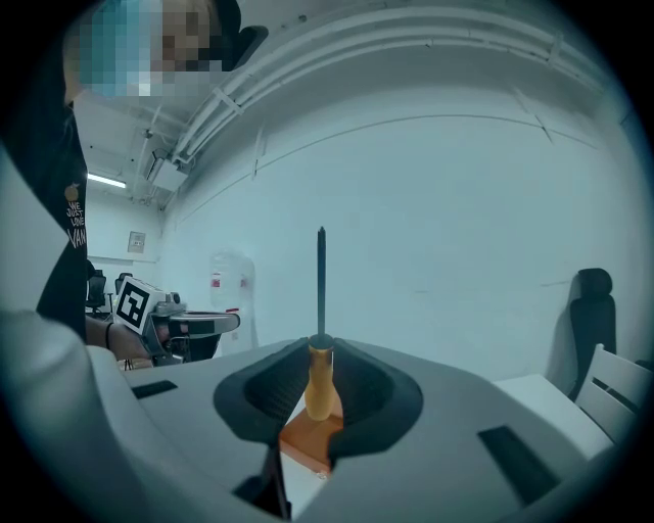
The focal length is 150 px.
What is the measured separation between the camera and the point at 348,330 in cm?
80.4

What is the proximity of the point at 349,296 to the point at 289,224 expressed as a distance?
62.5 centimetres

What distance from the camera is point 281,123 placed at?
1227 millimetres

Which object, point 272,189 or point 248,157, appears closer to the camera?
point 272,189

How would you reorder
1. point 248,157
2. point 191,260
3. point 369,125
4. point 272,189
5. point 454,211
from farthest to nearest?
point 191,260 > point 248,157 > point 272,189 > point 369,125 > point 454,211

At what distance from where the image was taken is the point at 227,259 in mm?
1009

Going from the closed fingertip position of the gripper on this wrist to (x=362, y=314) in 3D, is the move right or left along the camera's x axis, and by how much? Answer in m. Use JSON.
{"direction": "right", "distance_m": 0.200}

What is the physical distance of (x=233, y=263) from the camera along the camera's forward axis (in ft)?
3.441

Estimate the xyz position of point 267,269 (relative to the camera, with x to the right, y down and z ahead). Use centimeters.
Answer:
(-43.0, 4.6, 109.4)

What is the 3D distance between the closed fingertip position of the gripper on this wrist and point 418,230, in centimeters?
77.5

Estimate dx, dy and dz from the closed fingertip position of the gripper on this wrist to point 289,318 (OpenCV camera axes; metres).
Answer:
(-0.232, 0.315, 0.874)

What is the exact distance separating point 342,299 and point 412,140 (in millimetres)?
1034

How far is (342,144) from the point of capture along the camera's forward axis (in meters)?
0.901

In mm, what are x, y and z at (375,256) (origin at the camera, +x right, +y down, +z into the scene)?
(257, -31, 775)

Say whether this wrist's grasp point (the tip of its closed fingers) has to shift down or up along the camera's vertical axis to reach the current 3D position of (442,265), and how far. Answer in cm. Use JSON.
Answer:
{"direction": "up", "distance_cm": 4.3}

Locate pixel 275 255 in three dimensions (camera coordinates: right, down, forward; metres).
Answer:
(-0.357, -0.050, 1.065)

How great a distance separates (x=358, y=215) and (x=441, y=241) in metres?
0.454

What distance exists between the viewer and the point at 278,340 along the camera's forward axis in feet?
3.320

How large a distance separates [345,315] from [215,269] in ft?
3.146

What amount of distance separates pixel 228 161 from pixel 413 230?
7.056ft

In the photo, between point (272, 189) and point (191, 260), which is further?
point (191, 260)

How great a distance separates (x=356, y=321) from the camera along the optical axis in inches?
31.16

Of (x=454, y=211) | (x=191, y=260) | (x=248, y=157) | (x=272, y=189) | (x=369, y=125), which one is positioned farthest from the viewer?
(x=191, y=260)

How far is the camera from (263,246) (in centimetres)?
112.8

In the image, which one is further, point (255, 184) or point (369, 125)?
point (255, 184)

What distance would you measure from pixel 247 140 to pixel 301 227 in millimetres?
1479

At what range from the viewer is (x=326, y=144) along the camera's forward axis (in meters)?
0.957
